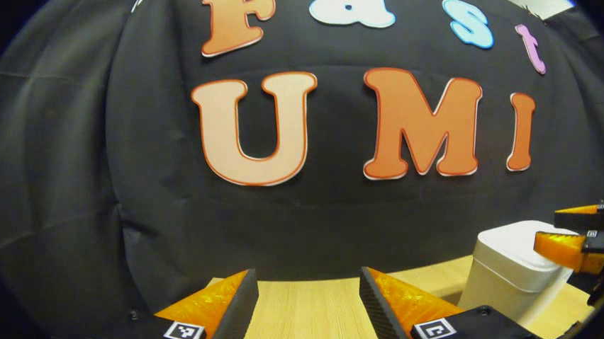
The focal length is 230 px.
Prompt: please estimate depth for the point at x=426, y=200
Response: 56cm.

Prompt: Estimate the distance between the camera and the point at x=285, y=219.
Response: 56cm.

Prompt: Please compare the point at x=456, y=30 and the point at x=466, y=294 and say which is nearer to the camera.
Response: The point at x=466, y=294.

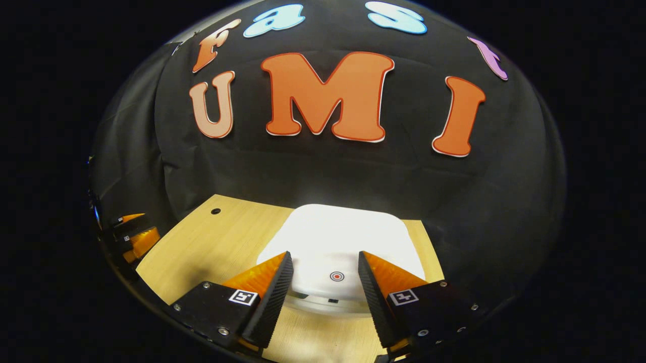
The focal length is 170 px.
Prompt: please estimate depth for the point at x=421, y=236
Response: 56cm.

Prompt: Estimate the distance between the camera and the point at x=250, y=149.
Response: 52cm.

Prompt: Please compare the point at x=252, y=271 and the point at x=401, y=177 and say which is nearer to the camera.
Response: The point at x=252, y=271.

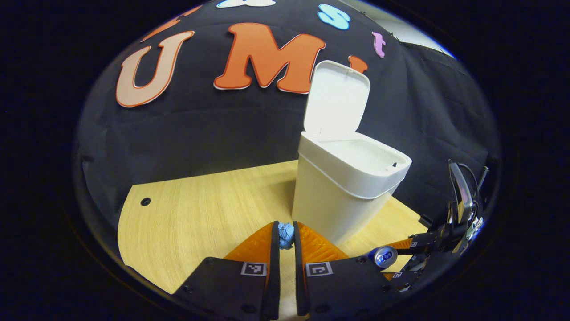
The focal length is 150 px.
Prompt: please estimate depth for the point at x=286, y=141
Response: 59cm.

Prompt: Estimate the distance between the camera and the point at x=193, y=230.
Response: 32cm.

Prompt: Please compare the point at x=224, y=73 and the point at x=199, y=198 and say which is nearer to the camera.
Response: The point at x=224, y=73.

